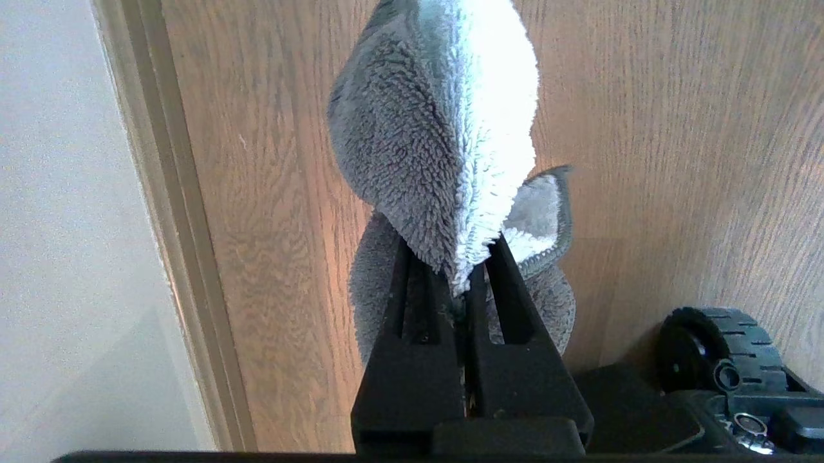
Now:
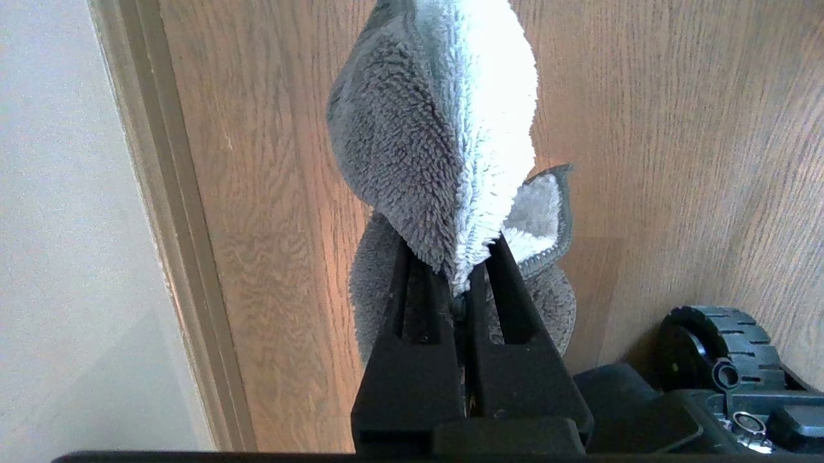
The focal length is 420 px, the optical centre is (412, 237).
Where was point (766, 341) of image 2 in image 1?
[767, 342]
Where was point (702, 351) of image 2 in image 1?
[702, 352]
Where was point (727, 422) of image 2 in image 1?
[729, 423]
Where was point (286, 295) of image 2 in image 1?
[286, 294]
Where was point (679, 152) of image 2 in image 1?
[681, 153]
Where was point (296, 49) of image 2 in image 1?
[298, 48]
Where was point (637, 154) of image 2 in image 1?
[639, 154]
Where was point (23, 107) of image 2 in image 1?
[24, 105]
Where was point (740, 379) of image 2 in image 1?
[742, 380]
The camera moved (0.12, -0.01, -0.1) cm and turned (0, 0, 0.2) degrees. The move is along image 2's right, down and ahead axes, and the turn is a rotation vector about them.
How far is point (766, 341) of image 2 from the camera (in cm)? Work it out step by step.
Same point in image 1: (767, 342)
Lens distortion: small
With the camera's turn undone = (767, 342) rotated by (0, 0, -0.2) degrees = (767, 341)
Parallax in x = 767 - 766 = 1 px, too small to triangulate
Estimated depth ≈ 42.8 cm
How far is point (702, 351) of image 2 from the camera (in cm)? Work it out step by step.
Same point in image 1: (702, 352)
Lens distortion: small
With the camera's turn undone = (702, 352) rotated by (0, 0, -0.2) degrees = (702, 351)
Parallax in x = 702 - 702 = 0 px, too small to triangulate
Estimated depth ≈ 43.6 cm
